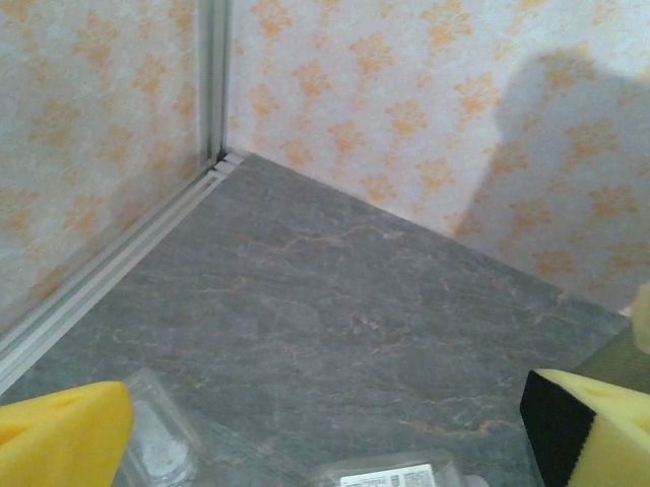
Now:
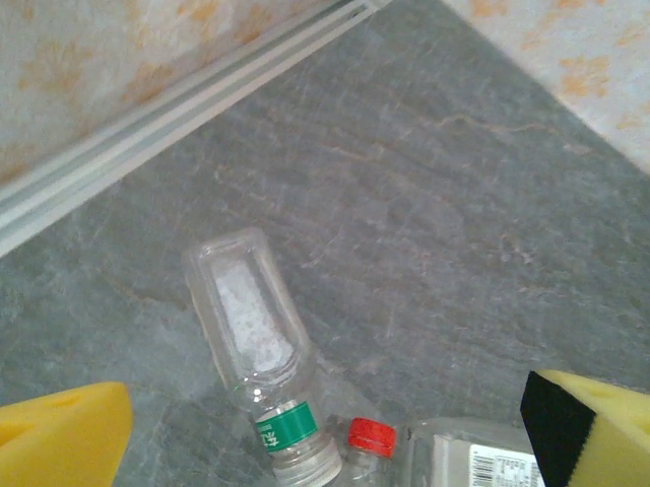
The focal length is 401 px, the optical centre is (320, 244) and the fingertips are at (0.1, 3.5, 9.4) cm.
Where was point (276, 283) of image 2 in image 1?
[167, 405]
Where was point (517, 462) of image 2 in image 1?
[380, 479]
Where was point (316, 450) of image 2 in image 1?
out of view
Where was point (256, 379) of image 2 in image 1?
[159, 482]
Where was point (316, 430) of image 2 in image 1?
out of view
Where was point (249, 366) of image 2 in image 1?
[152, 473]
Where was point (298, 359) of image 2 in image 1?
[192, 456]
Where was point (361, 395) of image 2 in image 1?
[263, 474]
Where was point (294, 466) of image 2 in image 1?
out of view
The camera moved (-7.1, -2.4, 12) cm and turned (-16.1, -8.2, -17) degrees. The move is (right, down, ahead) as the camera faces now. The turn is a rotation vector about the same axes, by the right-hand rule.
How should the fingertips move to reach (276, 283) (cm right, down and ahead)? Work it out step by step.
Same point in image 1: (167, 405)
Lens distortion: small
Without the rotation = (167, 405) rotated by (16.1, 8.2, 17) degrees = (215, 244)
Disparity in x = 215 − 276 = -61 px
Pixels from centre = 215 − 320 = -105 px
Depth = (focal length × move right − pixels from centre × move ahead) ÷ disparity = (401 × (-7.1) − (-105) × 12) ÷ (-61) = (-2847.1 − (-1260)) ÷ (-61) = -1587.1 ÷ (-61) = 26.0 cm
Right of the camera = (x − centre x) × depth ÷ focal length = (276 − 320) × 26.0 ÷ 401 = -2.9 cm
Down from the camera = (y − centre y) × depth ÷ focal length = (283 − 244) × 26.0 ÷ 401 = 2.5 cm
From the fingertips = (right, down, depth) − fingertips = (-2.9, 2.5, 26.0) − (0.1, 3.5, 9.4) = (-3.0, -1.0, 16.6) cm
Is that point where the fingertips would close? no
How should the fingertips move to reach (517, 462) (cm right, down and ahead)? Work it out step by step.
Same point in image 1: (380, 479)
Lens distortion: small
Without the rotation = (380, 479) rotated by (16.1, 8.2, 17) degrees = (380, 364)
Disparity in x = 380 − 517 = -137 px
Pixels from centre = 380 − 320 = 60 px
Depth = (focal length × move right − pixels from centre × move ahead) ÷ disparity = (401 × (-7.1) − 60 × 12) ÷ (-137) = (-2847.1 − 720) ÷ (-137) = -3567.1 ÷ (-137) = 26.0 cm
Right of the camera ≈ 13.0 cm
Down from the camera ≈ 14.3 cm
From the fingertips = (right, down, depth) − fingertips = (13.0, 14.3, 26.0) − (0.1, 3.5, 9.4) = (12.9, 10.8, 16.6) cm
Is that point where the fingertips would close? no
